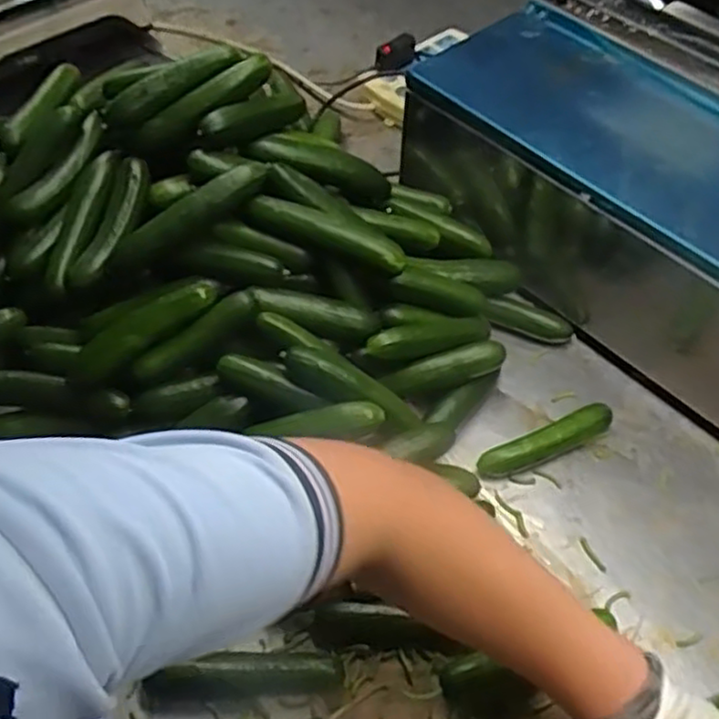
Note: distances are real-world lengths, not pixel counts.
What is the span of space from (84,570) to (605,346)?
1.890 ft

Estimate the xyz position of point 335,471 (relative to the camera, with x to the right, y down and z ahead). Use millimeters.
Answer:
(-12, 57, 371)

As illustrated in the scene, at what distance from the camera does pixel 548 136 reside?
0.643 meters

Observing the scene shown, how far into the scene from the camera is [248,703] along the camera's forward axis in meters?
0.521

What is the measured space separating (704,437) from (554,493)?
0.156 m

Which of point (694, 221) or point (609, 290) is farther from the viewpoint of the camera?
point (609, 290)

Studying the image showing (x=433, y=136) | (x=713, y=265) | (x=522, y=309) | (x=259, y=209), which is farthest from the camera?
(x=433, y=136)

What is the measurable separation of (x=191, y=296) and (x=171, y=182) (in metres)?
0.112

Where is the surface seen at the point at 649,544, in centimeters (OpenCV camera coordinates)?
(23.7, 15.1, 59.3)

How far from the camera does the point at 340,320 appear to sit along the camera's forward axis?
0.628 m

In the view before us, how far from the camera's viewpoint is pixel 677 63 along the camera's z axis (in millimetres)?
708

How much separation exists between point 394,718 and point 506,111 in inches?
20.37

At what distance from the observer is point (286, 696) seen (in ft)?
1.725

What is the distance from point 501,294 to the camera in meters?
0.701

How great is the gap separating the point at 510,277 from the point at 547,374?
0.326 ft

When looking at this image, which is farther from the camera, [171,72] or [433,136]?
[433,136]

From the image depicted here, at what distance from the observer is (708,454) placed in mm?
646

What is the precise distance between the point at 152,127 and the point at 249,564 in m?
0.477

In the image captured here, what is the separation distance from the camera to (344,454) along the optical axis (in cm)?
37.7

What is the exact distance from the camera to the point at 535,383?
26.93 inches

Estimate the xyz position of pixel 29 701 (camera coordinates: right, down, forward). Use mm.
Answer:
(-101, 104, 221)

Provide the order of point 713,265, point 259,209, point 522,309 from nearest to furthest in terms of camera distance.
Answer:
1. point 713,265
2. point 259,209
3. point 522,309
